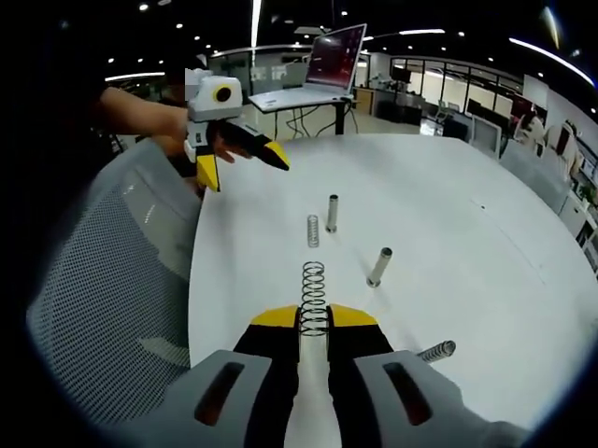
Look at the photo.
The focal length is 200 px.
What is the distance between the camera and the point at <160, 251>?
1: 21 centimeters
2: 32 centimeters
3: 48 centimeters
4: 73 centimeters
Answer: 1
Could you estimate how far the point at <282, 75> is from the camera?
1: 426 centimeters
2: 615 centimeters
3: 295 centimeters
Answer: 1
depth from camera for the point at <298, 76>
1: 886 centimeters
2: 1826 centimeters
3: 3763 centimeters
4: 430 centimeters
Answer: 4
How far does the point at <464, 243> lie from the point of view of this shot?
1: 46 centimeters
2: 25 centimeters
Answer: 2
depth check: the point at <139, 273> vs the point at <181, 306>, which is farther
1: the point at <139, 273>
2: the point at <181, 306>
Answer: 2
